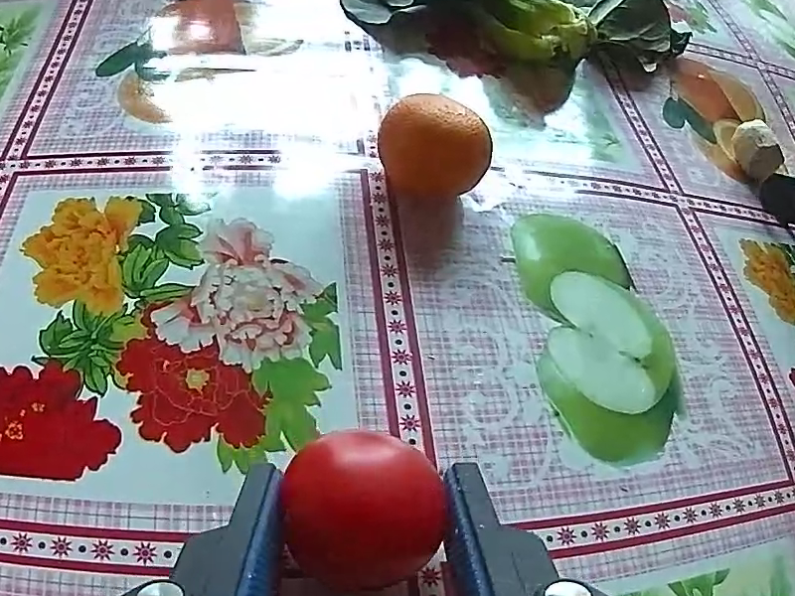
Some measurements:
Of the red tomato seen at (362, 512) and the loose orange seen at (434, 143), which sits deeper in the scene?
loose orange
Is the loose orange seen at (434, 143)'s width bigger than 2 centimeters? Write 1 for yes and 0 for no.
1
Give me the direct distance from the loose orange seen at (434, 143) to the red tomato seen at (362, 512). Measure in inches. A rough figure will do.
4
